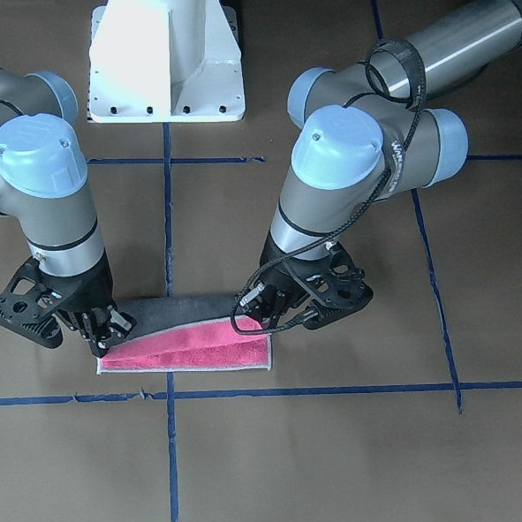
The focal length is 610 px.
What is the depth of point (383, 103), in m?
0.649
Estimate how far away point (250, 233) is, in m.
0.947
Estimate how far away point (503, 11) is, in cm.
72.3
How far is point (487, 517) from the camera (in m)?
0.783
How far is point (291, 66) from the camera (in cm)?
109.2
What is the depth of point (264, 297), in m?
0.739
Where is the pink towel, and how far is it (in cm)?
(177, 334), 84.2 cm
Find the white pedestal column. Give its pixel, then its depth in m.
(150, 61), 1.005 m
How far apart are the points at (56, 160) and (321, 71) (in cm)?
36.3
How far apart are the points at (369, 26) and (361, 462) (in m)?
0.814
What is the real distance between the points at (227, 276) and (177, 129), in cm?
28.9
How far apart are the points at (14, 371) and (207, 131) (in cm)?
50.3
